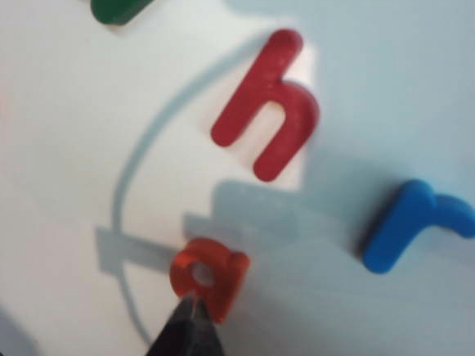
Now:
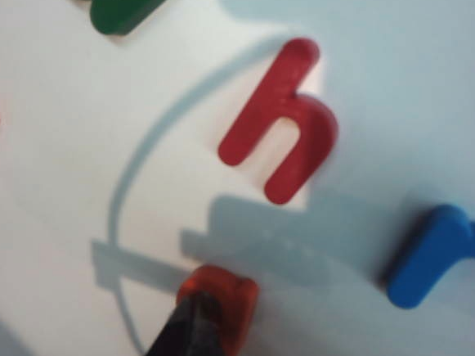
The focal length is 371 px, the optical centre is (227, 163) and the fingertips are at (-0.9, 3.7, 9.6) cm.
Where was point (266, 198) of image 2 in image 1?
[254, 176]
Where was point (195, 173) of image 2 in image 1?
[191, 156]
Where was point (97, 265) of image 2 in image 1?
[101, 252]
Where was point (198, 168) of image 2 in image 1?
[193, 150]
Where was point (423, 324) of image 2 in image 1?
[395, 288]
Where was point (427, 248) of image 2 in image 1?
[397, 217]
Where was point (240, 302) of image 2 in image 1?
[233, 273]
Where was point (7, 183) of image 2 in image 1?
[7, 169]
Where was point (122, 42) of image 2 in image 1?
[121, 32]
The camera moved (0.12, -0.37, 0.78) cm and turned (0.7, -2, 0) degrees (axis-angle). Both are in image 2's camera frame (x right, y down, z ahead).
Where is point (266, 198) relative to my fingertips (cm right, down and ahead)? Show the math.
In image 1: (254, 176)
Lens distortion: small
Corrected for the turn = (254, 176) rotated by (-0.7, 2, 0) degrees = (267, 181)
Shift in y = 181 - 198 = -17 px
Pixels from centre = 181 - 163 = 18 px
Depth = (focal length × move down - pixels from centre × move ahead) / shift = (371 × (-0.37) - 18 × 0.78) / (-17) = (-137.27 - 14.04) / (-17) = -151.31 / (-17) = 8.9 cm
Right of the camera = (x - centre x) × depth / focal length = (266 - 227) × 8.9 / 371 = 0.9 cm
Down from the camera = (y - centre y) × depth / focal length = (198 - 163) × 8.9 / 371 = 0.8 cm
From the fingertips = (right, down, depth) - fingertips = (0.9, 0.8, 8.9) - (-0.9, 3.7, 9.6) = (1.8, -2.9, -0.7) cm
Is that point where the fingertips would close? no
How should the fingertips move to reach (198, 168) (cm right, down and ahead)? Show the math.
In image 1: (193, 150)
Lens distortion: small
Corrected for the turn = (193, 150) rotated by (-0.7, 2, 0) degrees = (206, 155)
Shift in y = 155 - 168 = -13 px
Pixels from centre = 155 - 163 = -8 px
Depth = (focal length × move down - pixels from centre × move ahead) / shift = (371 × (-0.37) - (-8) × 0.78) / (-13) = (-137.27 - (-6.24)) / (-13) = -131.03 / (-13) = 10.1 cm
Right of the camera = (x - centre x) × depth / focal length = (198 - 227) × 10.1 / 371 = -0.8 cm
Down from the camera = (y - centre y) × depth / focal length = (168 - 163) × 10.1 / 371 = 0.1 cm
From the fingertips = (right, down, depth) - fingertips = (-0.8, 0.1, 10.1) - (-0.9, 3.7, 9.6) = (0.1, -3.6, 0.5) cm
Is that point where the fingertips would close? no
